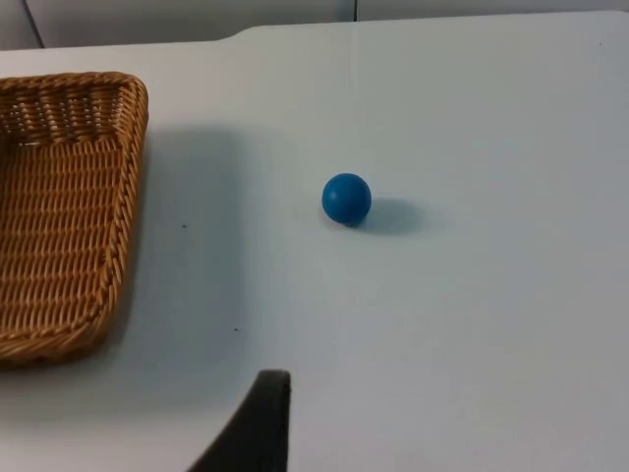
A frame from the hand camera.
Set the gripper width for the ball: how wide is it? Roughly is fine.
42mm
Along the viewing direction, how far away is the ball? Roughly is fine.
488mm
